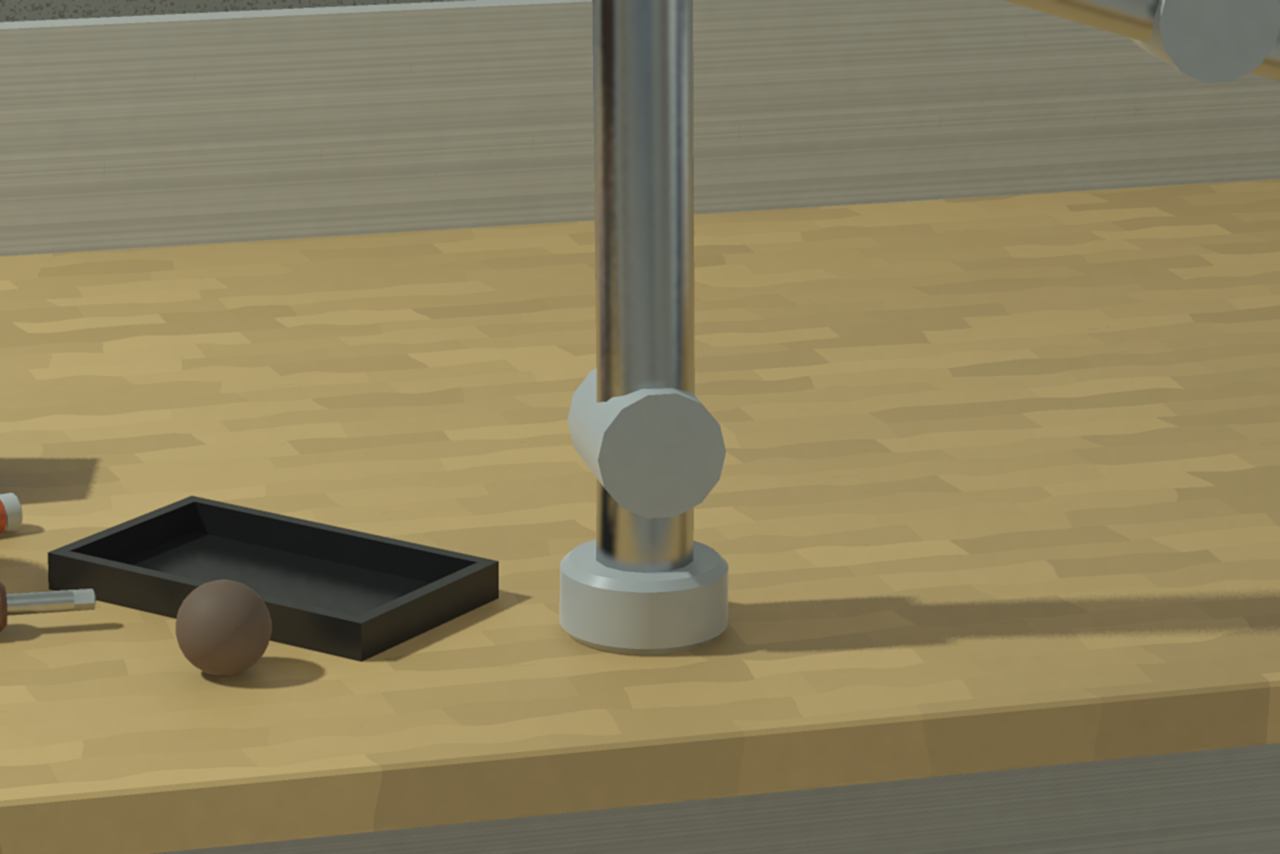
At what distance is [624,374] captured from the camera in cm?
206.3

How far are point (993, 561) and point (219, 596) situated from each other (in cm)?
40.4

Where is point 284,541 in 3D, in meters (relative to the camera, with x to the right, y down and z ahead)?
(-0.172, 0.055, 2.214)

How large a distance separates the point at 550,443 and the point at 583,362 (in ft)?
0.52

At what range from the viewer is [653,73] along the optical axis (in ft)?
6.63

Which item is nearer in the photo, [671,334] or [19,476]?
[671,334]

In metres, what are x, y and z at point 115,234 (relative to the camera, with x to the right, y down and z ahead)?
(-0.319, -0.117, 2.788)

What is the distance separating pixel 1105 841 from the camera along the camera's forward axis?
10.185ft

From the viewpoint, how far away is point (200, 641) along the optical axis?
2.03 m

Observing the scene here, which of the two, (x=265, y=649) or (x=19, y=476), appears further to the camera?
(x=19, y=476)

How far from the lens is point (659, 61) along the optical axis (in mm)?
2021

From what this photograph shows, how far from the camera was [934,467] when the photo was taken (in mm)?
2371

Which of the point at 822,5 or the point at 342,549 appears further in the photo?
the point at 822,5

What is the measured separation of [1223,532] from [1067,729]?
0.883 ft

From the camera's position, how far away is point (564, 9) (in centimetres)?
283.1

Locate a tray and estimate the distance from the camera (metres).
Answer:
[288,570], 2.187 metres

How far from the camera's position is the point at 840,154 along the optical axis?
291.1cm

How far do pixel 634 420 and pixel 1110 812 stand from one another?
44.24 inches
